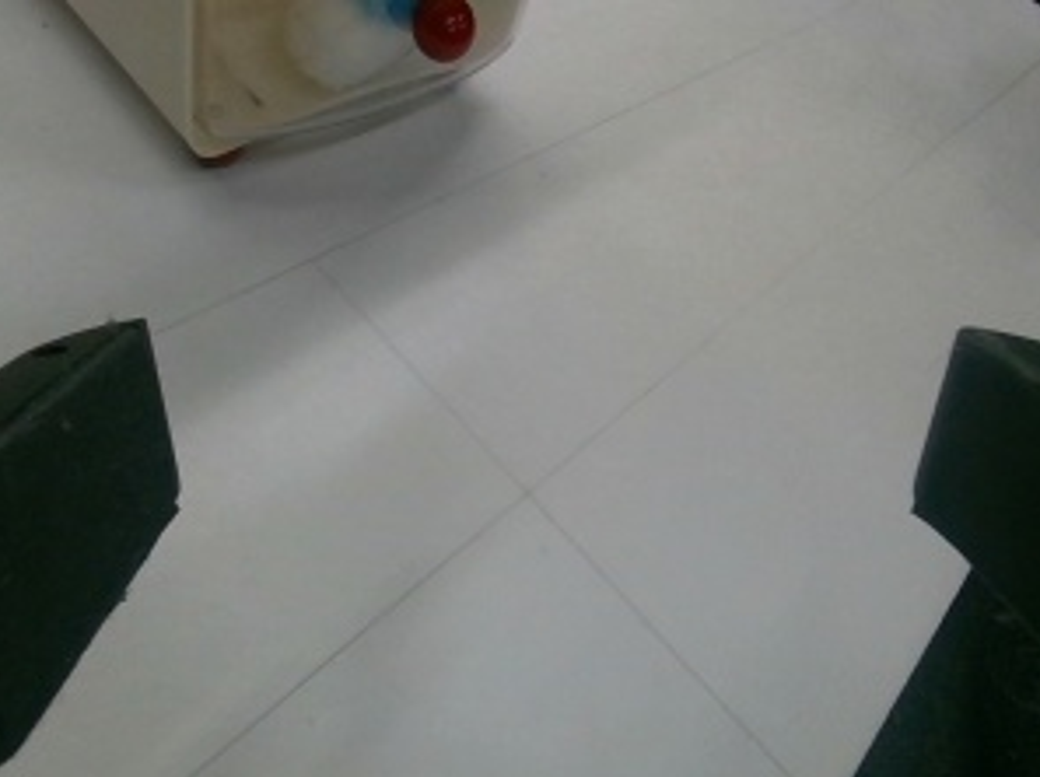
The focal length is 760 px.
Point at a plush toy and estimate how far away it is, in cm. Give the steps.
Pixel: (351, 36)
Edges: (288, 45), (470, 45)
Size in the image = 470 - 288 = 182 px
Real size ≈ 5.0 cm
Distance = focal length · real size / size in the image = 760 · 5.0 / 182 = 20.9 cm
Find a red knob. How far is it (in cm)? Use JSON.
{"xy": [449, 36], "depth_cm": 20.0}
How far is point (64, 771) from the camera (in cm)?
14.0
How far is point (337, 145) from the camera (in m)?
0.246
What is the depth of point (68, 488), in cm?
7.1
